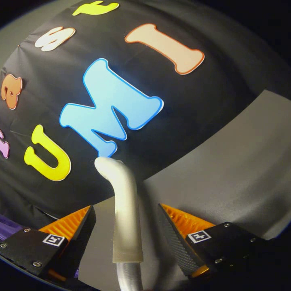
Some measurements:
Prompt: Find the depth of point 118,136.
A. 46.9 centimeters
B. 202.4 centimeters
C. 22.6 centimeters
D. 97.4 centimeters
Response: A. 46.9 centimeters

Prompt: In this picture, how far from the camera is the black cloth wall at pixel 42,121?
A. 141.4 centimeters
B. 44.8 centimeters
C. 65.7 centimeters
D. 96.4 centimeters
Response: B. 44.8 centimeters

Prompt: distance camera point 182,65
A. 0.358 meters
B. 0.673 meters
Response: A. 0.358 meters

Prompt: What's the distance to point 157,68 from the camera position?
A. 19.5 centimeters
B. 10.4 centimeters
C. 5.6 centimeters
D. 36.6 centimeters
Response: D. 36.6 centimeters

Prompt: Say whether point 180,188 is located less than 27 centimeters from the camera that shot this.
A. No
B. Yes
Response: B. Yes

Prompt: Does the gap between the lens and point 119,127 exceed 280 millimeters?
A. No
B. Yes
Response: B. Yes

